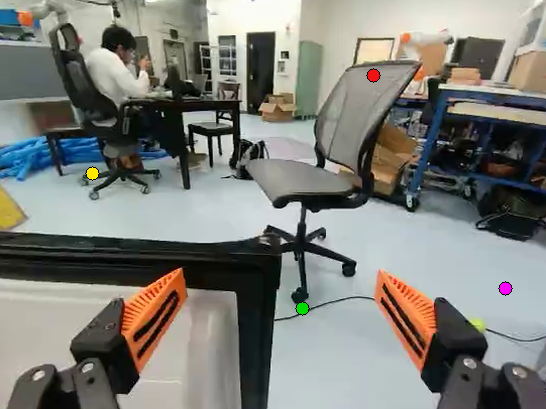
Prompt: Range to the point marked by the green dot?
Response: approximately 1.10 m

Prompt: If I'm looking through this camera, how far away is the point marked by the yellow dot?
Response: approximately 2.60 m

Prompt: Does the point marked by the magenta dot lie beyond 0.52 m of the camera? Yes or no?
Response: yes

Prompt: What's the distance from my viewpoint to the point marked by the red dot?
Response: approximately 1.11 m

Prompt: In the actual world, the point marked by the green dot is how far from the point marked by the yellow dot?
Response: approximately 2.65 m

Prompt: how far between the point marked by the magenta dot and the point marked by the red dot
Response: approximately 1.38 m

